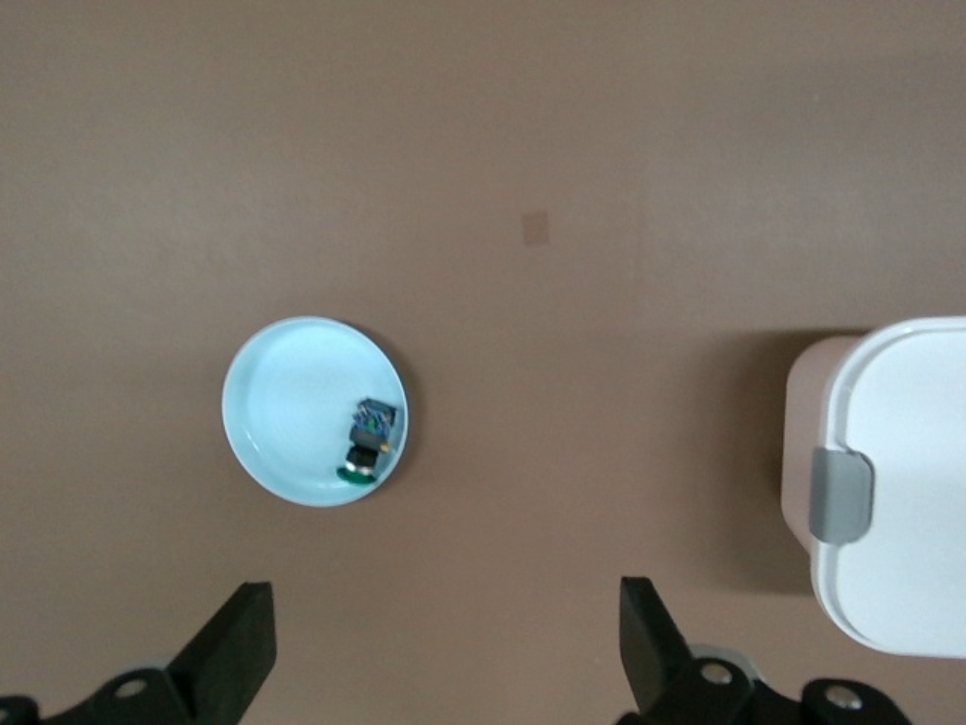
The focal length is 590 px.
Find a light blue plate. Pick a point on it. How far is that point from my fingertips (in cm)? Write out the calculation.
Where the fingertips would meet: at (451, 590), depth ≈ 16.4 cm
Light blue plate: at (296, 384), depth ≈ 57.6 cm
Forward = object depth − fingertip depth = 57.6 − 16.4 = 41.2 cm
Right of the fingertips ≈ -17.8 cm
Down from the fingertips ≈ -4.7 cm
Distance = √(forward² + right² + down²) = √(41.2² + (-17.8)² + (-4.7)²) = 45.1 cm
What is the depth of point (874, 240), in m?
0.51
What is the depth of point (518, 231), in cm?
54.0
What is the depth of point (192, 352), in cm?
58.5
